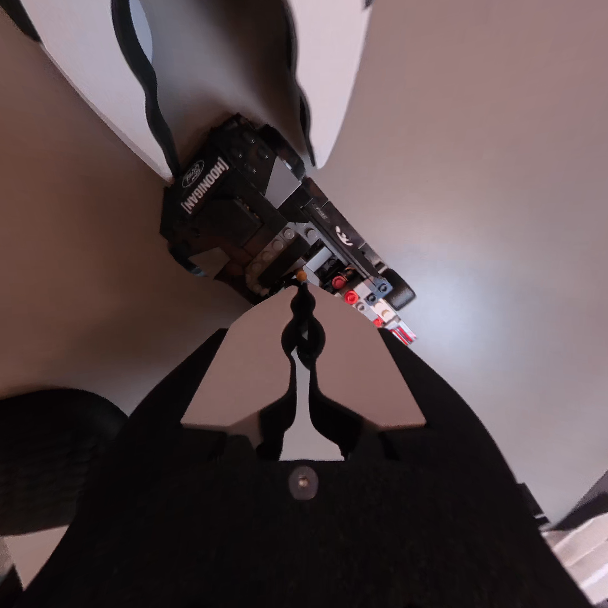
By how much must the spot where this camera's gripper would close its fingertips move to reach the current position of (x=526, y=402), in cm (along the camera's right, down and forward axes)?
(18.1, 8.8, 6.3)

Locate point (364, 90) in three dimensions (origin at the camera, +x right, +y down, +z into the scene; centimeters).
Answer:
(3.0, -10.5, 12.6)

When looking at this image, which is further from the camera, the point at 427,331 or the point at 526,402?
the point at 526,402

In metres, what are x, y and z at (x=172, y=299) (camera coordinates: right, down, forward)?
(-0.086, -0.003, 0.166)

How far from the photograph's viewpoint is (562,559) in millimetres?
261

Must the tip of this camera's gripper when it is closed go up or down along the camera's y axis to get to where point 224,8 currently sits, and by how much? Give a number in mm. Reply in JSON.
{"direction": "up", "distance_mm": 123}

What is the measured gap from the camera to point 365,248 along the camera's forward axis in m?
0.141

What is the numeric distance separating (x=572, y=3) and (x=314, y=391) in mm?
203

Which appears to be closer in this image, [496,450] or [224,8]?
[496,450]

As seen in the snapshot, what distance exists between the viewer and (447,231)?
15.3 cm

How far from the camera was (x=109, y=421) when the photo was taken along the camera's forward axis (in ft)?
0.623

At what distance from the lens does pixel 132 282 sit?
0.161m

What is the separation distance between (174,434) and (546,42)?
8.66 inches

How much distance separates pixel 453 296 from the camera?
0.558 ft

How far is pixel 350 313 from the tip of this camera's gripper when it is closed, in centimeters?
4.6

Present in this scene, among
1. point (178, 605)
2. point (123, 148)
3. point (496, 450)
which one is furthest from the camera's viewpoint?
point (123, 148)

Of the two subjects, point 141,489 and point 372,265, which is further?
point 372,265

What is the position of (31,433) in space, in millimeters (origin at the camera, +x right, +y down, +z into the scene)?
(-193, 92, 181)

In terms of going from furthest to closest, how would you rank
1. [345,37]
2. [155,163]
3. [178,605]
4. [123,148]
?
[123,148]
[155,163]
[345,37]
[178,605]

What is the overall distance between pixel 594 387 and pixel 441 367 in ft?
0.422

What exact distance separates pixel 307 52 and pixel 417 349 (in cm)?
17.4

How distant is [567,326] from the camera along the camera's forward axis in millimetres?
181

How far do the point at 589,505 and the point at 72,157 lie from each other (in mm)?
517

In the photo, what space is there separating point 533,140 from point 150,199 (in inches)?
8.27

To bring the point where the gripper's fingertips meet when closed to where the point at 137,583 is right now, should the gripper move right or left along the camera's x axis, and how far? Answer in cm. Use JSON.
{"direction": "left", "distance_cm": 2.5}

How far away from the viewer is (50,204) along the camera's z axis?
0.468ft

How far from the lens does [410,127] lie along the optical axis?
0.434ft
